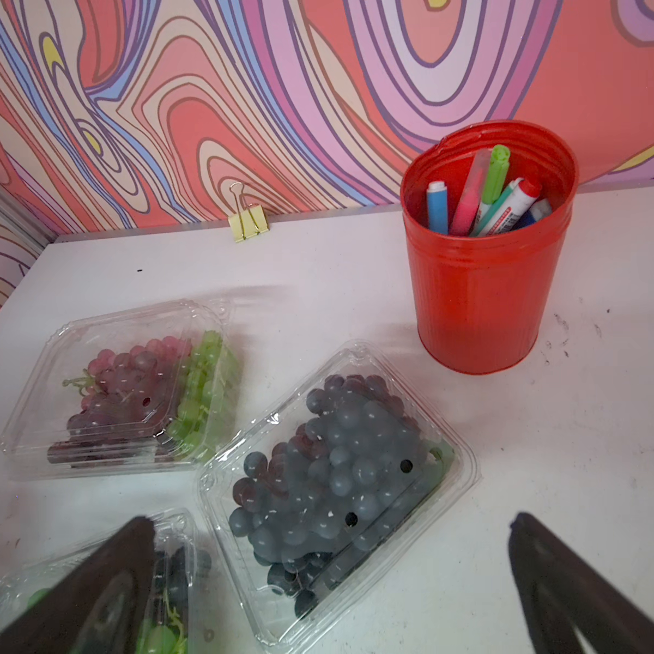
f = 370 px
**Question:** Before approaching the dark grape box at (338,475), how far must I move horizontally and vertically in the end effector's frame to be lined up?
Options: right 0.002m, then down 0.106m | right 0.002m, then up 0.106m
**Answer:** right 0.002m, then down 0.106m

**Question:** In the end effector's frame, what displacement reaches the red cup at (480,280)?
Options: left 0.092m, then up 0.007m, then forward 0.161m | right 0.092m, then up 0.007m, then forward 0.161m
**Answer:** right 0.092m, then up 0.007m, then forward 0.161m

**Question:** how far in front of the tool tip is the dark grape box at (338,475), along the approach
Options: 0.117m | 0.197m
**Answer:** 0.117m

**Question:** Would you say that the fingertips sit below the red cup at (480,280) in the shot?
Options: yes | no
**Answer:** yes

